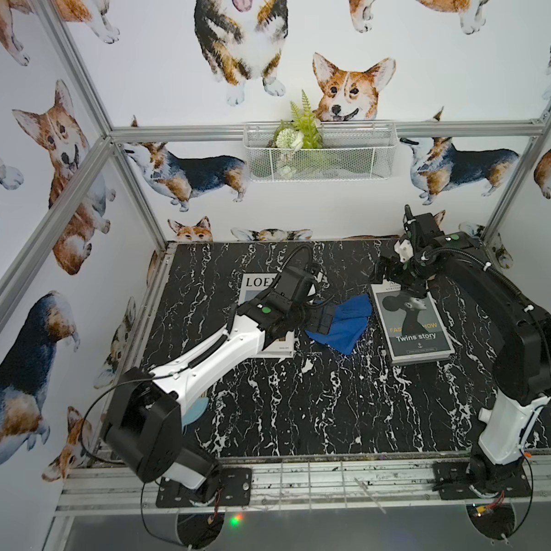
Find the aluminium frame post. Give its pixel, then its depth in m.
(541, 126), 0.936 m
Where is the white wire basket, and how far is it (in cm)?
(368, 149), 85.6 cm
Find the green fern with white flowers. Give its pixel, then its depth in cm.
(302, 132), 83.3 cm
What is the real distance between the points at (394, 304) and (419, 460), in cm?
41.0
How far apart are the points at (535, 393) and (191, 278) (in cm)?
98.4
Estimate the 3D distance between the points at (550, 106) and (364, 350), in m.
0.819
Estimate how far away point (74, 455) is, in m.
0.798
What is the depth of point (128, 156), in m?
1.003
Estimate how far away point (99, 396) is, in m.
0.432
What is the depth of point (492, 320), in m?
0.560
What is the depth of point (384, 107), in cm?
92.3
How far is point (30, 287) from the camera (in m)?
0.632
